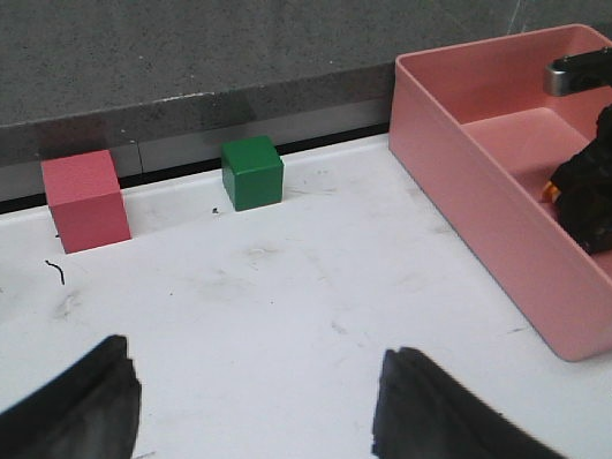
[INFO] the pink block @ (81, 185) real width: 5.7 cm
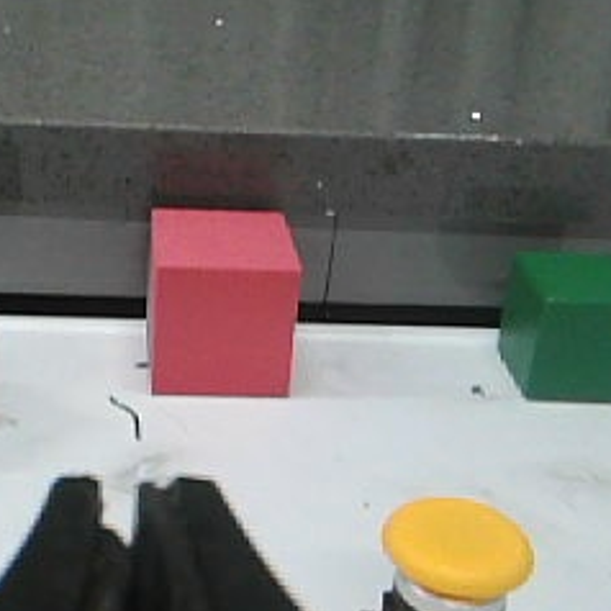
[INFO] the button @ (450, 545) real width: 3.7 cm
